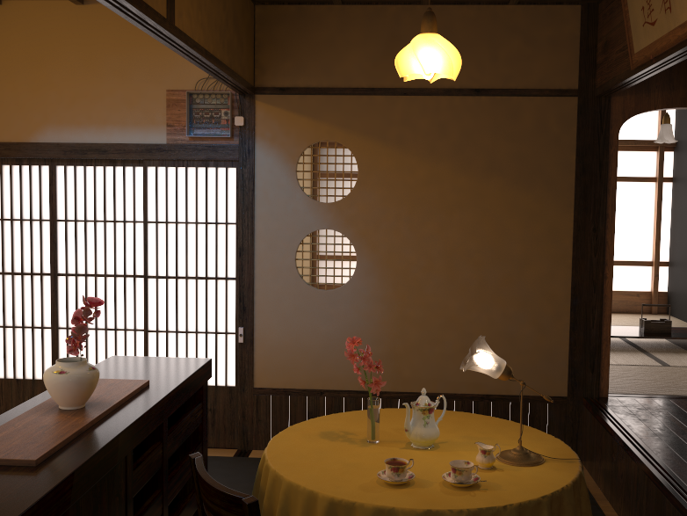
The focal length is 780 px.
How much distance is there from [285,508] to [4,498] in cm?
117

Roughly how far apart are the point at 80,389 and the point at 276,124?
2.92 meters

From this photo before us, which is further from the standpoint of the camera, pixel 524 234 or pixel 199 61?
pixel 524 234

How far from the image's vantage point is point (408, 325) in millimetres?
5290

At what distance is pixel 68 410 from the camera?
274 cm

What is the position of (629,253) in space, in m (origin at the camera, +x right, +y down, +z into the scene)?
(4.93, -0.08, 13.36)

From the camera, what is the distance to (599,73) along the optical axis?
16.4ft

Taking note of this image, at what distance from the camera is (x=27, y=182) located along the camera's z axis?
764 centimetres

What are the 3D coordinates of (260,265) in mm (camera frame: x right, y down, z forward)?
(-567, 54, 5337)

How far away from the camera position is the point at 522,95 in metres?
5.12

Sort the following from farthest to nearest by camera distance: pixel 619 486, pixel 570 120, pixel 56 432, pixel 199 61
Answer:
pixel 570 120 → pixel 619 486 → pixel 199 61 → pixel 56 432

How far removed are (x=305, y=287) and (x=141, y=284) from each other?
2636 millimetres

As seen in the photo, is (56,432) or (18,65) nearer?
(56,432)

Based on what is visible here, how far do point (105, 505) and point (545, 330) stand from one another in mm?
3471

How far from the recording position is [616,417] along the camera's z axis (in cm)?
473

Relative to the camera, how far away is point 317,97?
17.1 ft

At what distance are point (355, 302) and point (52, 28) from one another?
278 centimetres

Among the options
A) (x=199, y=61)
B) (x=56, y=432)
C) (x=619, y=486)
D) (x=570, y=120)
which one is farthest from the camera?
(x=570, y=120)

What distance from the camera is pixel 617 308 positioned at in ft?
30.6

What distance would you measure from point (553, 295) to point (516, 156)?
97cm

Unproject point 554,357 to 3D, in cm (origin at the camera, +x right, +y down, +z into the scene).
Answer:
(143, 67, 523)

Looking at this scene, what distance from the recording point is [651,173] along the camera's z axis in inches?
524

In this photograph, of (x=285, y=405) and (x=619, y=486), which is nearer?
(x=619, y=486)
